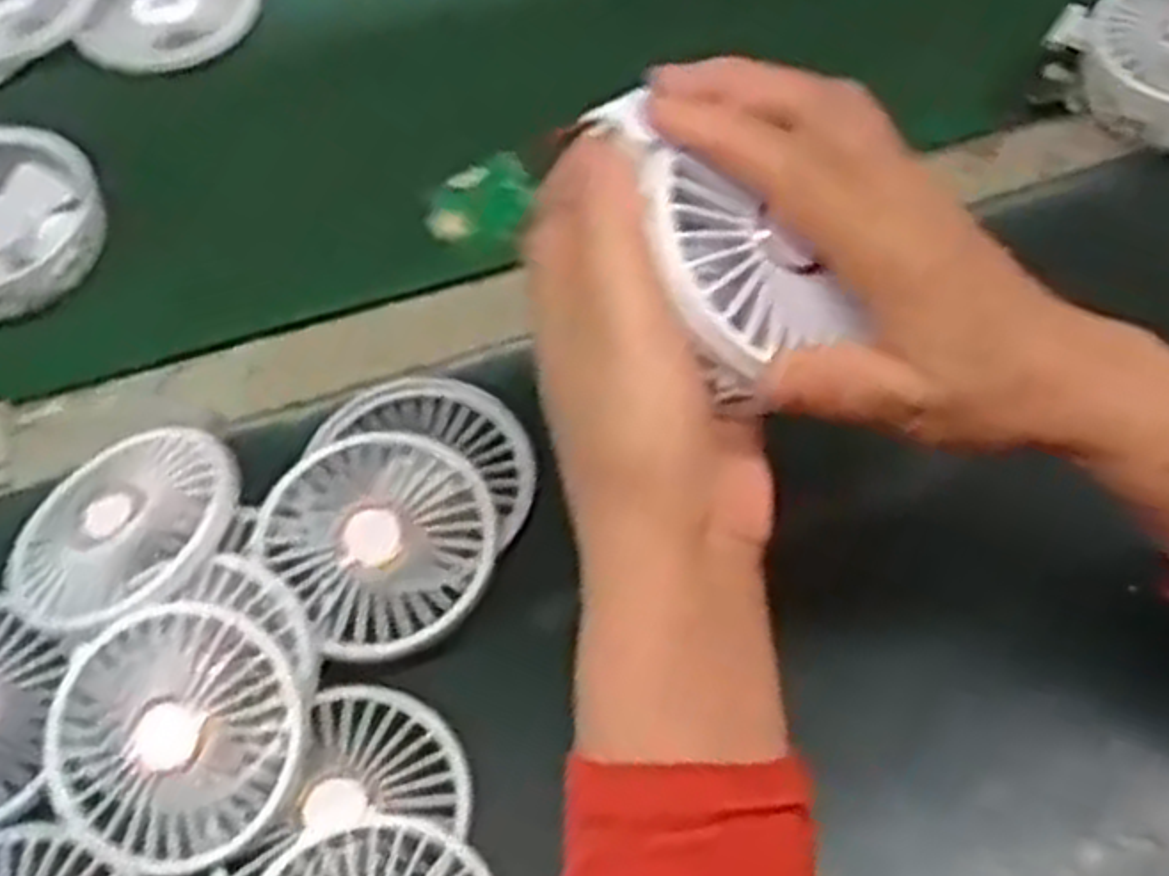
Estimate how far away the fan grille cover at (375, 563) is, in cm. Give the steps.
Edge pixels: (254, 548), (499, 548)
Physical size ≈ 9.2 cm
Size in pixels = 499 − 254 = 245 px
Focal length ≈ 1340 px
Distance from the camera = focal length × physical size / size in pixels = 1340 × 9.2 / 245 = 50.3 cm
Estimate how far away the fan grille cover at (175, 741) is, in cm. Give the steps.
Edge pixels: (175, 601), (175, 875)
Physical size ≈ 9.6 cm
Size in pixels = 875 − 601 = 274 px
Distance from the camera = focal length × physical size / size in pixels = 1340 × 9.6 / 274 = 46.9 cm
